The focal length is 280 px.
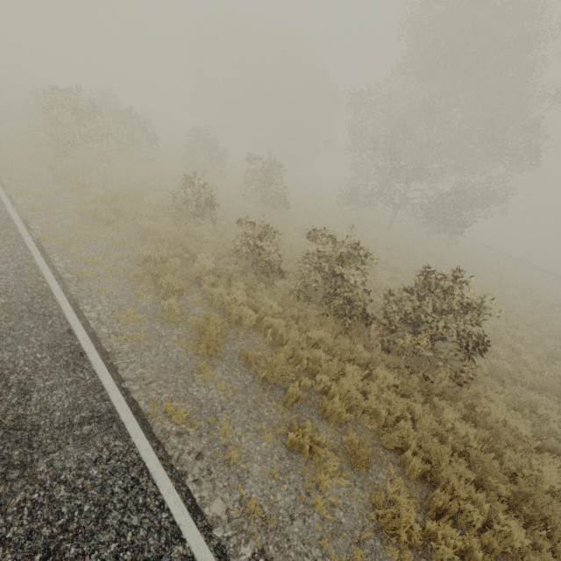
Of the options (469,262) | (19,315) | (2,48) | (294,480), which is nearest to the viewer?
(294,480)

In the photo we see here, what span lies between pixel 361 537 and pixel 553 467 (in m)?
5.17

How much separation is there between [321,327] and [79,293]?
6.32m

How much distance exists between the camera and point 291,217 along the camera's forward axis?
61.3ft

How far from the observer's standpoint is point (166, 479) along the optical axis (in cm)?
386

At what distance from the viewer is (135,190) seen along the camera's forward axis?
13.2m

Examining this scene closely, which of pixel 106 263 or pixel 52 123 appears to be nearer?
pixel 106 263

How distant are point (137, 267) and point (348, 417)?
23.2 feet

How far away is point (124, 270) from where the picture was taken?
809cm

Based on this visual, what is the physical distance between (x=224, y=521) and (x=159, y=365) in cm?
295

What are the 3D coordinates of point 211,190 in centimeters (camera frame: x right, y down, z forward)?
(-325, -424, 1324)

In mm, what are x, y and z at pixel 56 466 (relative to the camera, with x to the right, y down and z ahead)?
(-2841, 2363, 3559)

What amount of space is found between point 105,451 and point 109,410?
66 cm

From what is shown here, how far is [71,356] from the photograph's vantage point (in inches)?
197

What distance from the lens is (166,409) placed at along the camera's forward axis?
4.87 m

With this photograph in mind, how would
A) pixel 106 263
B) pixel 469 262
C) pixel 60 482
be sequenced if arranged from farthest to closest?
pixel 469 262, pixel 106 263, pixel 60 482

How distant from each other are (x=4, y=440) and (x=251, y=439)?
133 inches

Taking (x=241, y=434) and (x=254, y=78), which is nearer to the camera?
(x=241, y=434)

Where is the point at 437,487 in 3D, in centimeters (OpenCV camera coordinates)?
(291, 384, 519)

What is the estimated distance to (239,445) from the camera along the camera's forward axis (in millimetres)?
4727

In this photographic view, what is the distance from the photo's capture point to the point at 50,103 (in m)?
14.2

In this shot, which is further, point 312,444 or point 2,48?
point 2,48
